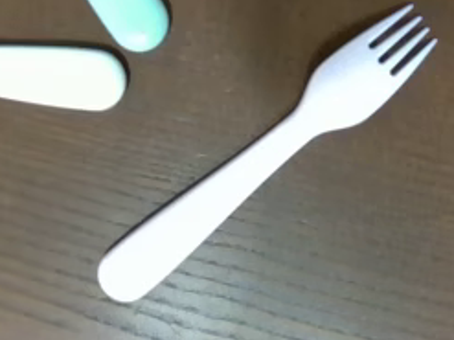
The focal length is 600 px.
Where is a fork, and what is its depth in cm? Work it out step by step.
Position in the image: (372, 65)
Endpoints: (101, 285), (423, 28)
Apparent size = sqrt((423 - 101)^2 + (285 - 28)^2) = 412 px
True size ≈ 15.9 cm
Depth = focal length * true size / apparent size = 600 * 15.9 / 412 = 23.2 cm
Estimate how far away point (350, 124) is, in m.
0.221
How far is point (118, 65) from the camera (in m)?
0.222
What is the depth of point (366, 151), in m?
0.230
